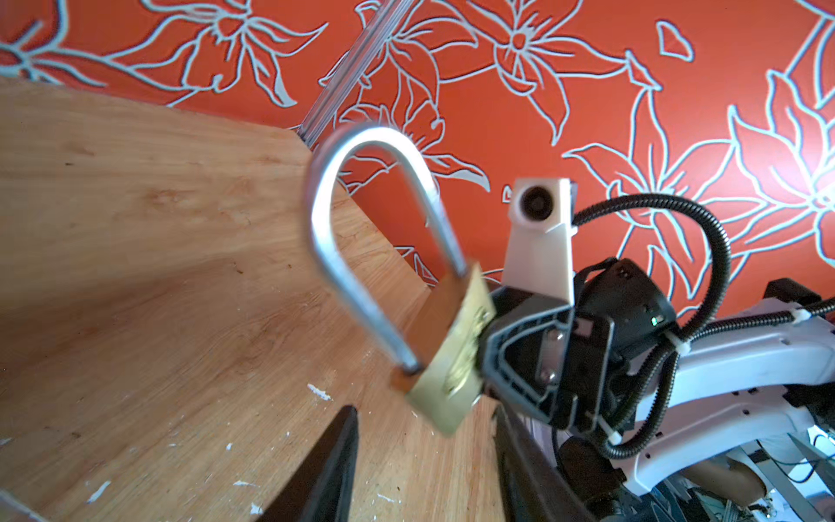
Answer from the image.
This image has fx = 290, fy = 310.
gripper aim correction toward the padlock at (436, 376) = 0.5 cm right, 0.3 cm up
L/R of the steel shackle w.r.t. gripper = left
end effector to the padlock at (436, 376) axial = 1.4 cm
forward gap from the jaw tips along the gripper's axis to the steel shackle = 1.5 cm
